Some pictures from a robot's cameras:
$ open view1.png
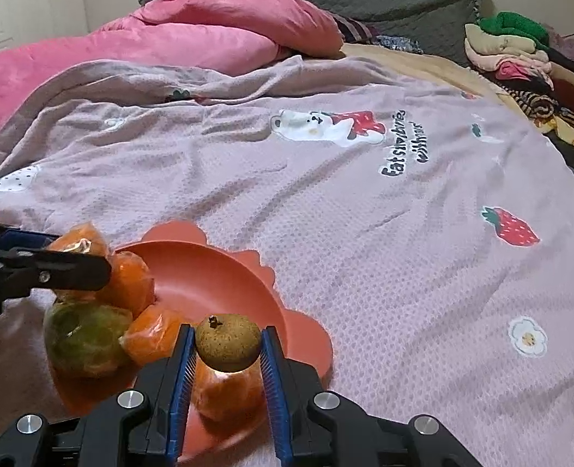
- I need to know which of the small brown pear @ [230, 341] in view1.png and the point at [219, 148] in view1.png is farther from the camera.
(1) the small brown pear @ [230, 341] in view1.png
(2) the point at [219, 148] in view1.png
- 2
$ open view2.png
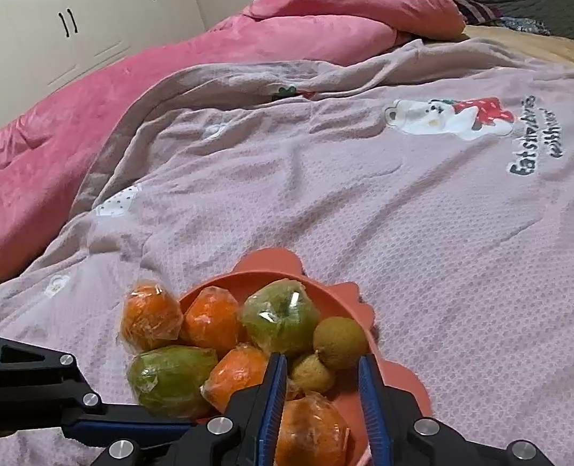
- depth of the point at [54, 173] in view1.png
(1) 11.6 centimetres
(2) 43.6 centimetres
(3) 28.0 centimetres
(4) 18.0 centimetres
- 3
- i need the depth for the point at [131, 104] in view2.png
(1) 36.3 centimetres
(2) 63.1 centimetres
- 1
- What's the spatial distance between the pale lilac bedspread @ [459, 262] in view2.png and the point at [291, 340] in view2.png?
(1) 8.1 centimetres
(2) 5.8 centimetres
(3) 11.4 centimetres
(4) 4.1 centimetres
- 3
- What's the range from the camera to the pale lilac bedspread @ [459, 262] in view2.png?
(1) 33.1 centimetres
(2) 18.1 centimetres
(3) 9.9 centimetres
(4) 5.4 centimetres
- 2
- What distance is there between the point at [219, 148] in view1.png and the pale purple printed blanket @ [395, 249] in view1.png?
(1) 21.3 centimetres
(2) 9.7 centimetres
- 1
